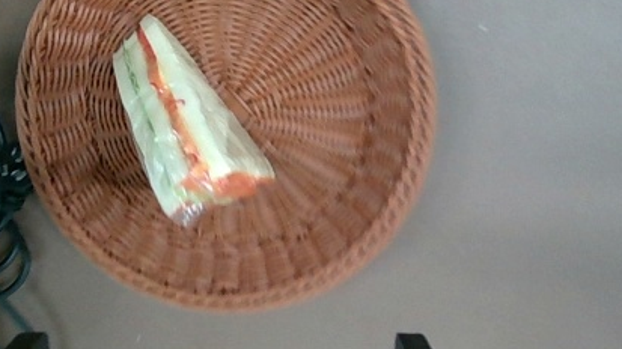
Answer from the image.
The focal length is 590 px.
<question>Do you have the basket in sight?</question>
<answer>Yes.</answer>
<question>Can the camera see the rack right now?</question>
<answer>No.</answer>
